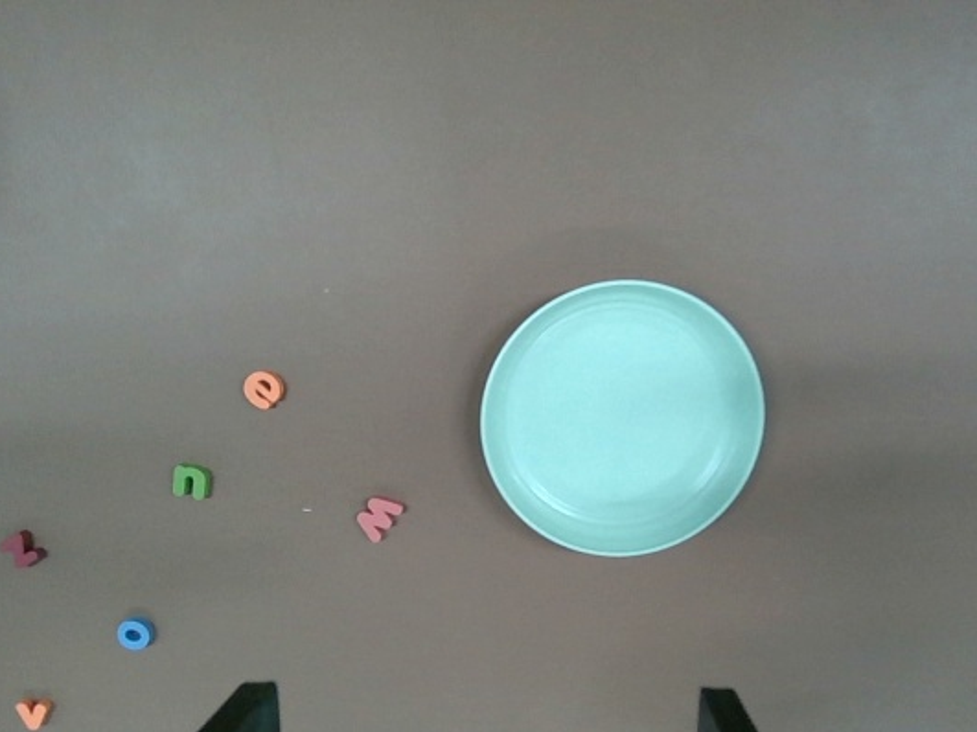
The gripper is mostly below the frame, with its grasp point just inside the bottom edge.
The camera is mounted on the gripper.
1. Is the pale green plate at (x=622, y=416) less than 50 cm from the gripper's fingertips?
Yes.
